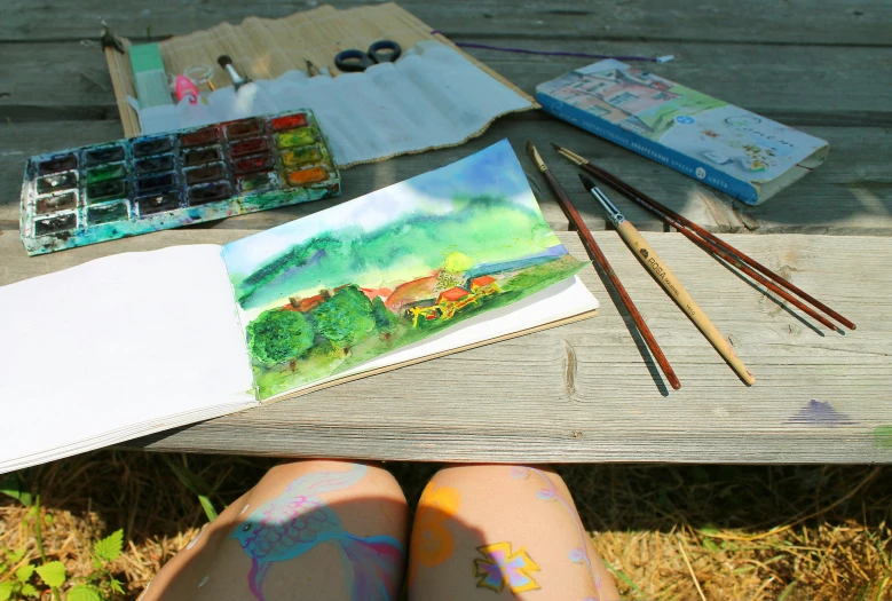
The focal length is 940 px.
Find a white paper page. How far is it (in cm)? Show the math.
Position in the image: (487, 327)
Edge pixels: (267, 401), (590, 293)
Size in pixels = √((590 − 267)² + (401 − 293)²) = 341 px
True size ≈ 19.5 cm
Depth = focal length × true size / size in pixels = 940 × 19.5 / 341 = 53.8 cm
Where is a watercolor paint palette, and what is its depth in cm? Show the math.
Position in the image: (173, 181)
Edge pixels: (22, 208), (329, 151)
Size in pixels = √((329 − 22)² + (208 − 151)²) = 312 px
True size ≈ 20.5 cm
Depth = focal length × true size / size in pixels = 940 × 20.5 / 312 = 61.8 cm
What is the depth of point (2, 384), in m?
0.50
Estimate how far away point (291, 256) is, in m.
0.56
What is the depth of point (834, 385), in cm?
51.6
